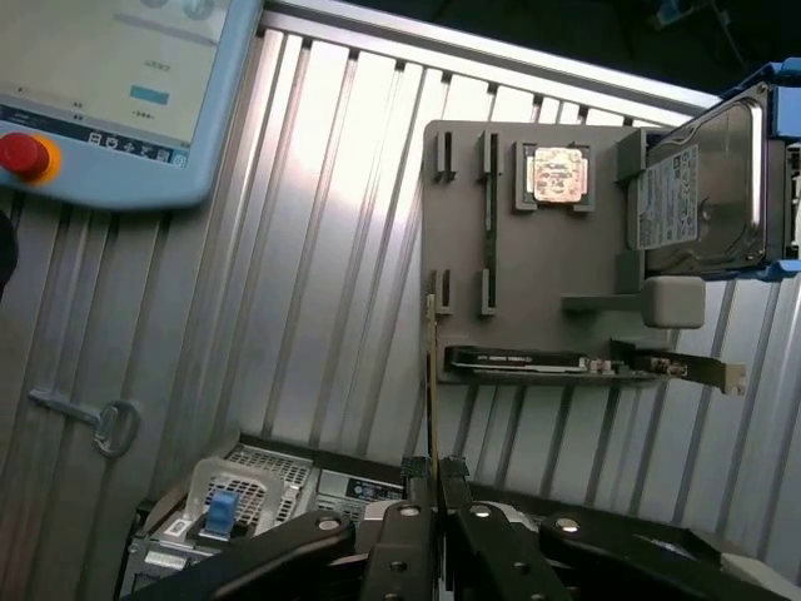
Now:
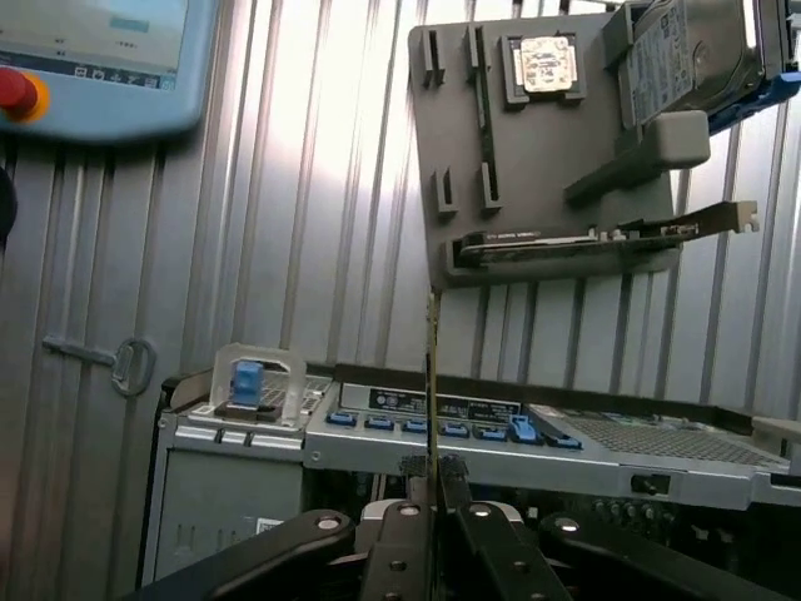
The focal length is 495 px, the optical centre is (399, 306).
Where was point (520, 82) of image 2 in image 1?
[529, 189]
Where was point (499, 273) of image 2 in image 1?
[489, 377]
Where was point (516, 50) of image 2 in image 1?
[529, 158]
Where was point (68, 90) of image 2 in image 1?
[80, 157]
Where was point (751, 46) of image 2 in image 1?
[755, 221]
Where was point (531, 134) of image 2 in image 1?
[535, 240]
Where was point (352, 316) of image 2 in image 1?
[338, 400]
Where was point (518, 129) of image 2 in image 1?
[524, 233]
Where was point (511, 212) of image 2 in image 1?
[506, 318]
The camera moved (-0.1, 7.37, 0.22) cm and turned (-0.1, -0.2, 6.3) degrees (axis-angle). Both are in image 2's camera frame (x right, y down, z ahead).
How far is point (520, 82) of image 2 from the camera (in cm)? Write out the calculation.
Match in image 1: (529, 189)
Lens distortion: small
Without the rotation = (529, 189) rotated by (0.1, 0.2, -6.3) degrees = (517, 174)
Parallax in y = 174 − 82 = 92 px
Pixels from centre = 174 − 306 = -132 px
Depth = (focal length × move down − pixels from centre × move ahead) / parallax = (495 × 7.37 − (-132) × 0.22) / 92 = (3648.15 − (-29.04)) / 92 = 3677.19 / 92 = 40.0 cm
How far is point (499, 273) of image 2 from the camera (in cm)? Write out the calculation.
Match in image 1: (489, 377)
Lens distortion: small
Without the rotation = (489, 377) rotated by (0.1, 0.2, -6.3) degrees = (498, 366)
Parallax in y = 366 − 273 = 93 px
Pixels from centre = 366 − 306 = 60 px
Depth = (focal length × move down − pixels from centre × move ahead) / parallax = (495 × 7.37 − 60 × 0.22) / 93 = (3648.15 − 13.2) / 93 = 3634.95 / 93 = 39.1 cm
